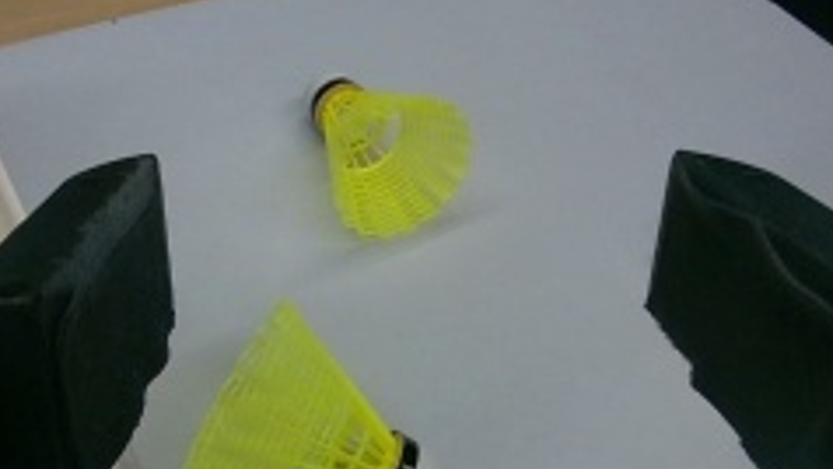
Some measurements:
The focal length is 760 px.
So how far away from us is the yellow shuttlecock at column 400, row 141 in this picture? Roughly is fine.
~33 cm
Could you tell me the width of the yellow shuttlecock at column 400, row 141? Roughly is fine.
~6 cm
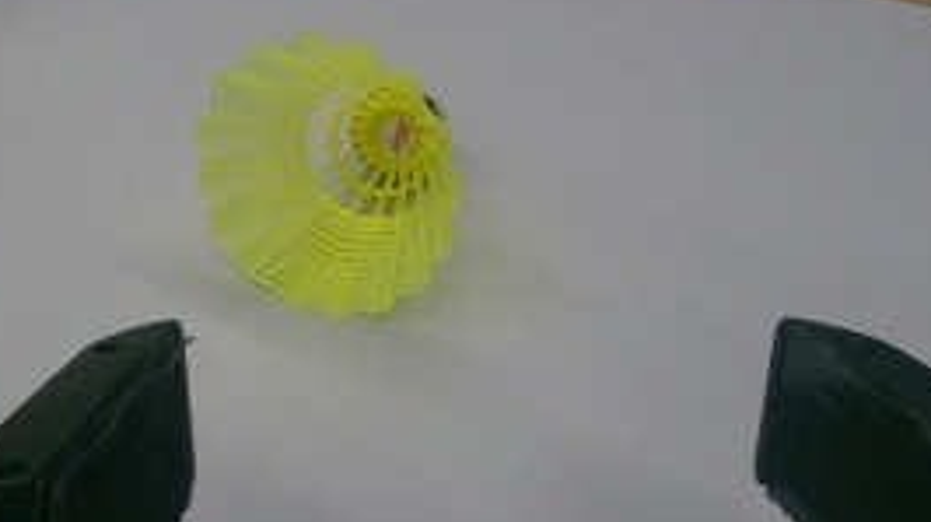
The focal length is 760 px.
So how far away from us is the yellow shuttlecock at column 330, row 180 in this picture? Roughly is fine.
~21 cm
